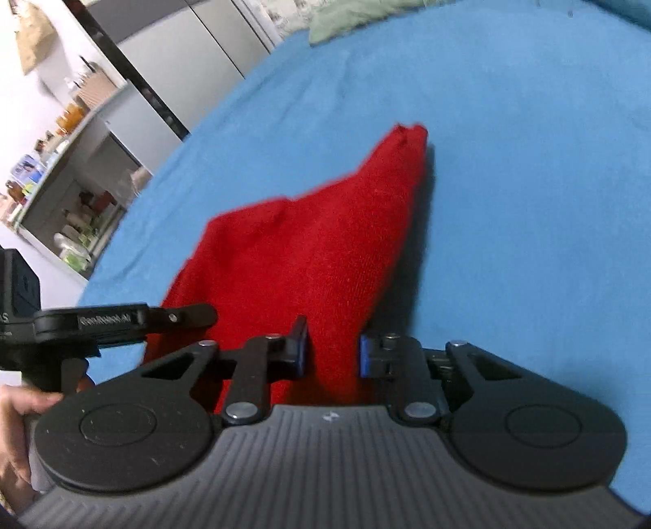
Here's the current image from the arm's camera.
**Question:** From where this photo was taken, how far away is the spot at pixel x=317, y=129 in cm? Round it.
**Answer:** approx. 39 cm

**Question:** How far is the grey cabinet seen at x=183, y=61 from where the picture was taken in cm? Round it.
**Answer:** approx. 91 cm

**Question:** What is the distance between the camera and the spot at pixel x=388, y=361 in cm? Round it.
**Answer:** approx. 8 cm

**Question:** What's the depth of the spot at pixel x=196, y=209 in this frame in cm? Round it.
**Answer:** approx. 43 cm

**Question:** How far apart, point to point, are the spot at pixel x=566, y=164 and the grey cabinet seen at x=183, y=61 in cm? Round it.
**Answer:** approx. 127 cm

